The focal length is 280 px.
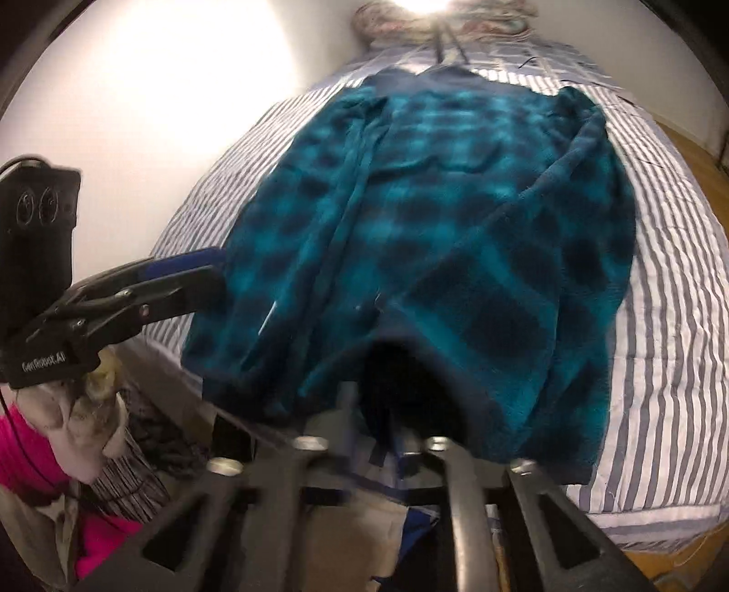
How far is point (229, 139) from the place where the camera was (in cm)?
56.6

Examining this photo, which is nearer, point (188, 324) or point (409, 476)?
point (409, 476)

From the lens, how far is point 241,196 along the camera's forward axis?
0.410 m

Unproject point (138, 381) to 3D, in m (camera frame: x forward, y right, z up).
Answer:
(0.387, -0.420, -0.123)

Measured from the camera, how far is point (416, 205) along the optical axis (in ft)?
0.840

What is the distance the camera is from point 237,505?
0.172ft

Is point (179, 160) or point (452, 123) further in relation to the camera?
point (179, 160)

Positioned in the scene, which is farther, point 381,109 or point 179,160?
point 179,160

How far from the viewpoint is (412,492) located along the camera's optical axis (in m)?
0.062

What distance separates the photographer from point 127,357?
1.287 feet

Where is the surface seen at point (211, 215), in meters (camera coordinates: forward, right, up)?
(0.421, -0.269, 0.177)

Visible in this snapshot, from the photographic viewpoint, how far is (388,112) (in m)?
0.353

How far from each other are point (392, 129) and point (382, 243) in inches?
8.36

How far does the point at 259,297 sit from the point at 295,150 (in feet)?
0.773

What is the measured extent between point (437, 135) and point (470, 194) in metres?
0.133

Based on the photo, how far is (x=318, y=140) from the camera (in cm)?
34.5
